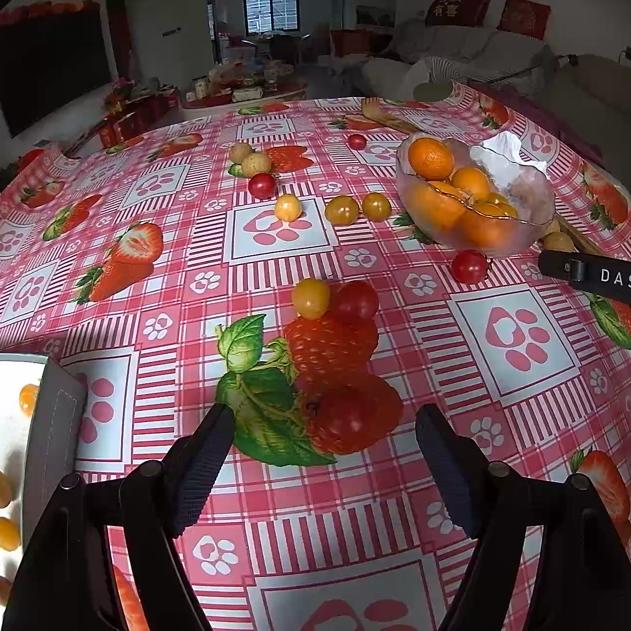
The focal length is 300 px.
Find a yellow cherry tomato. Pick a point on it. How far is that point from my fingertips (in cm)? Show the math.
Where the fingertips would meet: at (324, 406), depth ≈ 13.1 cm
Yellow cherry tomato: at (312, 294), depth ≈ 14.9 cm
Ahead = object depth - fingertip depth = 14.9 - 13.1 = 1.8 cm
Right of the fingertips ≈ -0.6 cm
Down from the fingertips ≈ -5.1 cm
Distance = sqrt(ahead^2 + right^2 + down^2) = sqrt(1.8^2 + (-0.6)^2 + (-5.1)^2) = 5.4 cm
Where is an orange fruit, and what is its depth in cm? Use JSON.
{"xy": [429, 156], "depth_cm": 18.3}
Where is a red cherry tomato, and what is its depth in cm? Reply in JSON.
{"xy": [470, 265], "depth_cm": 16.3}
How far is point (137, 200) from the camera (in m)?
0.25
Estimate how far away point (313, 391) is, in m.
0.14
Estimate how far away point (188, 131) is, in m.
0.36
